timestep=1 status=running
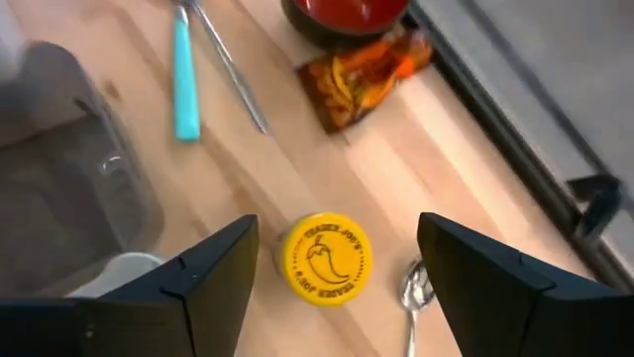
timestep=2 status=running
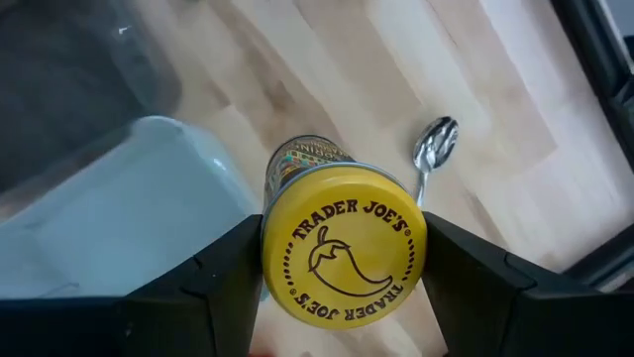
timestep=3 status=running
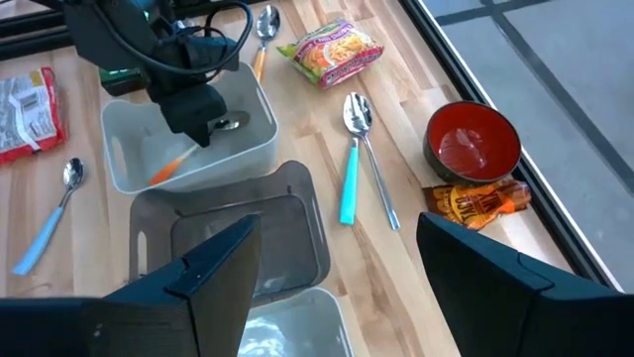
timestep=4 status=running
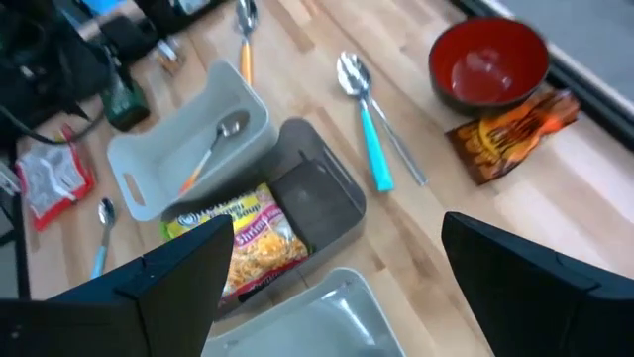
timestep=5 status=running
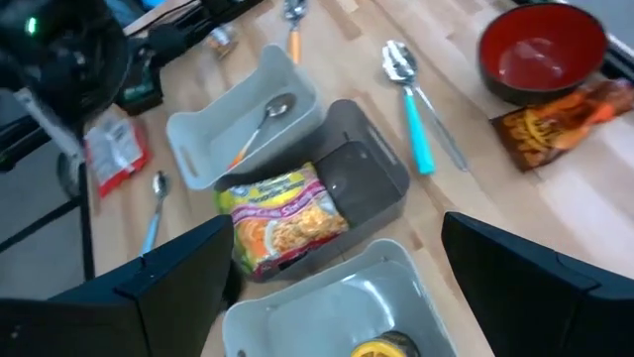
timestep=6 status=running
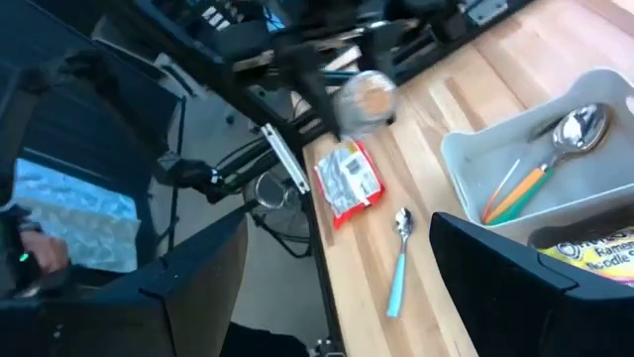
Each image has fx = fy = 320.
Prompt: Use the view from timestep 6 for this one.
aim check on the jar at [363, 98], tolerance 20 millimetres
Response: No

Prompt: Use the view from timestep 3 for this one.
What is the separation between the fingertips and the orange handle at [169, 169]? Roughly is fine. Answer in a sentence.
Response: The distance separating the orange handle at [169, 169] from the fingertips is 393 millimetres.

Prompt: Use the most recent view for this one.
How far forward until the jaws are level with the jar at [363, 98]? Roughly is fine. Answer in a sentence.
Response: The approach-axis offset between the TCP and the jar at [363, 98] is 128 millimetres.

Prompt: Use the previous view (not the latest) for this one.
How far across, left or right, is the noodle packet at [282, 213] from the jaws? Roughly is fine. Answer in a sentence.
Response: The left/right gap between the gripper fingers and the noodle packet at [282, 213] measures 46 millimetres left.

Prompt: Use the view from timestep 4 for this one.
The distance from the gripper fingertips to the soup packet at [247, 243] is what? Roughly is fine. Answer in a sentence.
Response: Measured at the fingertips, my distance to the soup packet at [247, 243] is 242 millimetres.

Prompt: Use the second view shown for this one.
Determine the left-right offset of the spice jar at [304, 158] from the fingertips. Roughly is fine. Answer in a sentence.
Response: Relative to the jaws, the side-to-side position of the spice jar at [304, 158] is 15 millimetres left.

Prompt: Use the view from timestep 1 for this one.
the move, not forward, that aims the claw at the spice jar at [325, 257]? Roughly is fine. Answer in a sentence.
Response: You point straight at the spice jar at [325, 257] after moving 5 millimetres left and 42 millimetres down.

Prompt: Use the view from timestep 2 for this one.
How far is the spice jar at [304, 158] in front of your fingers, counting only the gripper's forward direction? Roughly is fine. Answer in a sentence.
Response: The remaining forward travel before the fingers are even with the spice jar at [304, 158] is 28 millimetres.

